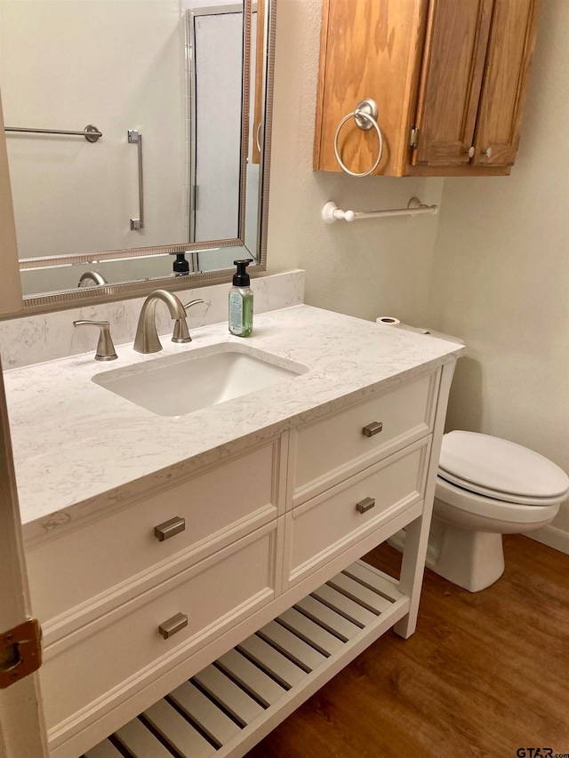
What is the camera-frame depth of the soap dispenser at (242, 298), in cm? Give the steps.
Edge pixels: (241, 259), (241, 337)
True size across the view ≈ 18.2 cm
Size in the image = 337 - 259 = 78 px
Focal length ≈ 640 px
Depth = focal length · true size / size in the image = 640 · 18.2 / 78 = 149.3 cm
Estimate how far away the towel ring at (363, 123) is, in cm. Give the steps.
Edge pixels: (359, 102), (372, 174)
True size across the view ≈ 18.9 cm
Size in the image = √((372 - 359)² + (174 - 102)²) = 73 px
Depth = focal length · true size / size in the image = 640 · 18.9 / 73 = 165.7 cm
